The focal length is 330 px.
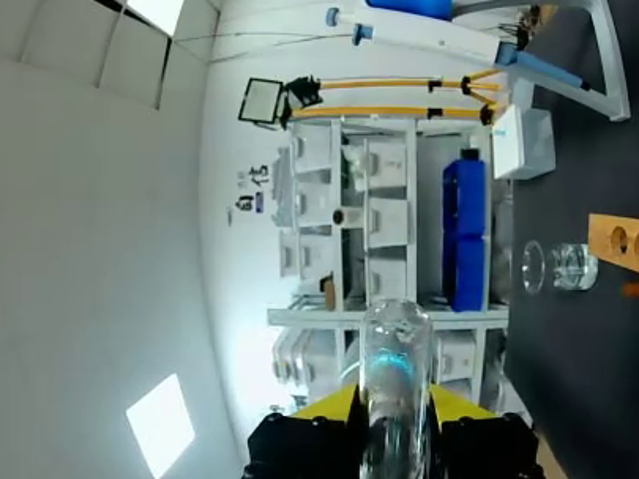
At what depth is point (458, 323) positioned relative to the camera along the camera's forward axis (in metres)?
1.722

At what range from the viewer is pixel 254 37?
2449 millimetres

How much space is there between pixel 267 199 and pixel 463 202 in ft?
4.753

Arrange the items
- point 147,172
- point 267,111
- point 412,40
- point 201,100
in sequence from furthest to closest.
point 201,100
point 147,172
point 267,111
point 412,40

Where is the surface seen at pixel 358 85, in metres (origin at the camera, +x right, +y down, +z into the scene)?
(0.196, -0.923, 1.842)

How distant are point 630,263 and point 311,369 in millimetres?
2022

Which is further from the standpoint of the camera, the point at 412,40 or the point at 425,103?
the point at 425,103

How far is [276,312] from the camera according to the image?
196.5 cm

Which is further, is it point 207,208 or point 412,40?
point 207,208

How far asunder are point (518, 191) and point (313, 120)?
1.507 m

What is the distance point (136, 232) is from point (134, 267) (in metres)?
0.219

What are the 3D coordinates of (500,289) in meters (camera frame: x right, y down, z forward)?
(1.167, 0.315, 1.913)

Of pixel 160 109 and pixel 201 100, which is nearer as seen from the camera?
pixel 160 109

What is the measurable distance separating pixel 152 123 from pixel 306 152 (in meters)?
1.179

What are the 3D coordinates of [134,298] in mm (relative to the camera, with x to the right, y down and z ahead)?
(-1235, 346, 1925)

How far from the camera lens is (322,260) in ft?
6.538

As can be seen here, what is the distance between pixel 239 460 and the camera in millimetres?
2842

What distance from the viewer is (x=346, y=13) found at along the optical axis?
0.234m

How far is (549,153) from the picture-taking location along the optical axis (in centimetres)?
40.3

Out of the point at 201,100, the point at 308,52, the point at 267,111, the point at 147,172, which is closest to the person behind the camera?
the point at 267,111

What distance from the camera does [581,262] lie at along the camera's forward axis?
0.299 meters

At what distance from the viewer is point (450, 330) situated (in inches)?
74.96

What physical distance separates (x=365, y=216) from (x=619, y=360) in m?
1.516
